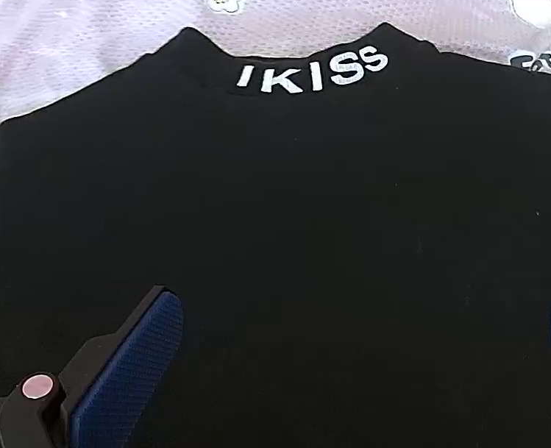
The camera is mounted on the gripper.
Q1. Quick sanity check: the spot at pixel (x=173, y=53) more than 430 millimetres out from the camera?
A1. no

Q2. For the spot at pixel (x=34, y=229) and the spot at pixel (x=549, y=445), which is farther from the camera?
A2. the spot at pixel (x=34, y=229)

Q3. What is the distance between the camera and the spot at pixel (x=315, y=380), in mm?
A3. 165 millimetres

Q4. Tell me the distance between the spot at pixel (x=34, y=229) and the spot at pixel (x=549, y=445). (Unit: mm)
A4. 240 millimetres

Q5. quick check: the spot at pixel (x=35, y=264) or the spot at pixel (x=154, y=67) closer to cam?
A5. the spot at pixel (x=35, y=264)

Q6. Using depth, how far is the spot at pixel (x=249, y=171) from the spot at pixel (x=154, y=67), in mm?
A6. 89 millimetres

Q7. Estimate the distance from the camera to the spot at pixel (x=249, y=171). (Unit: mm)
A7. 214 millimetres

